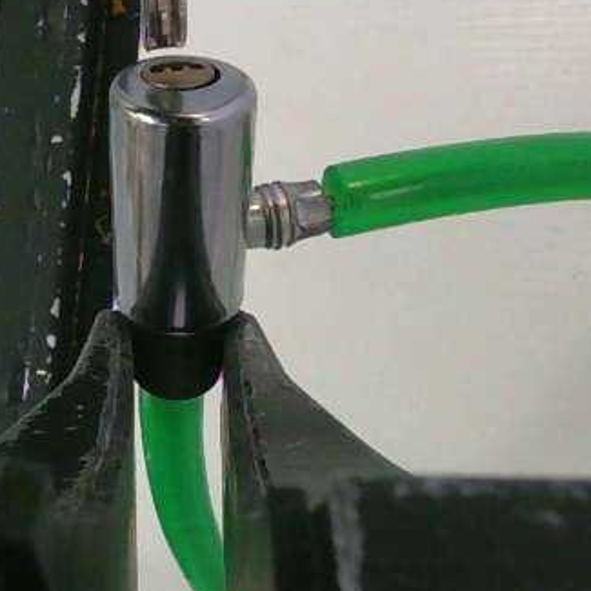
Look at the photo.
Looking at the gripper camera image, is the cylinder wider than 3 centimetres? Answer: no
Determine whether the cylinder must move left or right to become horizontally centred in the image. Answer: right
